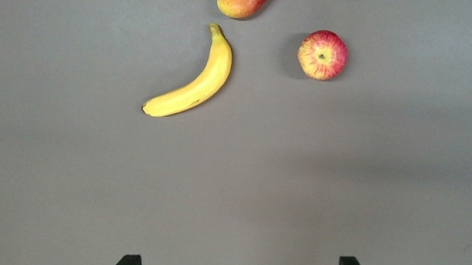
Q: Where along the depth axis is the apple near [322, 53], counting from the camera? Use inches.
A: 20 in
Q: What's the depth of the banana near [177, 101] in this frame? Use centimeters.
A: 55 cm
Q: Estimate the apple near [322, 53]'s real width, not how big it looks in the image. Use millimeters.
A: 71 mm
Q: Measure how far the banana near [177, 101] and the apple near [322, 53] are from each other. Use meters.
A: 0.25 m
